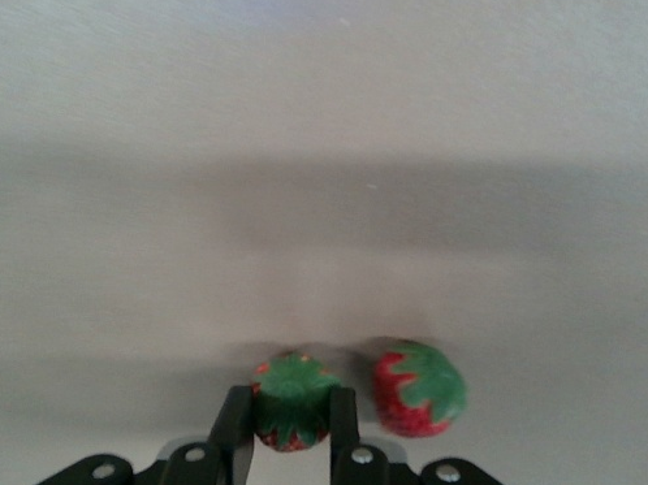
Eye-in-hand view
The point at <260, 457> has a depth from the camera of 0.188 metres.
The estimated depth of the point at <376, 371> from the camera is 0.168 metres.
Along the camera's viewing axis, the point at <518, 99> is 0.154 metres out.
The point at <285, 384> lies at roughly 0.157 metres from the camera.
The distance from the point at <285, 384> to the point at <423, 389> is 0.044 metres.
